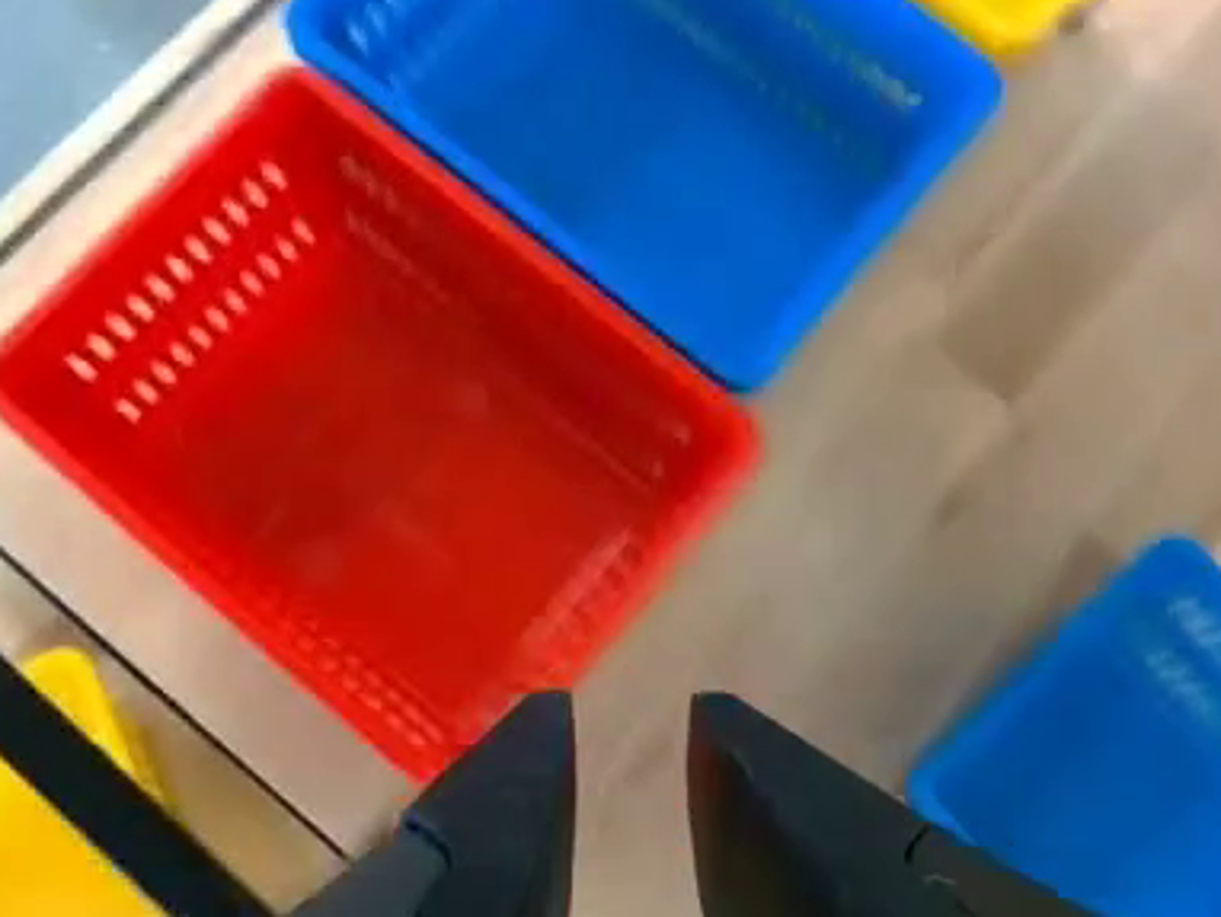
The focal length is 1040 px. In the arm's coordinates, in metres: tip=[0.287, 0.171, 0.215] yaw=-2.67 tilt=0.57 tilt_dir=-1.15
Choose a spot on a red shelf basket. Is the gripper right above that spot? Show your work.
Red shelf basket: pixel (375, 426)
Going straight down, the gripper lands at: (567, 781)
Error right in the image: about -0.059 m
Error up in the image: about 0.104 m
Image right, in the arm's axes = (cos(yaw), sin(yaw)) = (cos(-2.67), sin(-2.67)) = (-0.891, -0.454)
Image up, in the arm's axes = (-sin(yaw), cos(yaw)) = (0.454, -0.891)
Move = error right * image right + error up * image up = -0.059 * (-0.891, -0.454) + 0.104 * (0.454, -0.891) = (0.100, -0.066) m
New position = tip + move = (0.287, 0.171) + (0.100, -0.066) = (0.387, 0.105) m
Distance to move = sqrt(0.100^2 + (-0.066)^2) = 0.120 m
Lined up (within 0.02 m)? 0.120 >= 0.02, so no
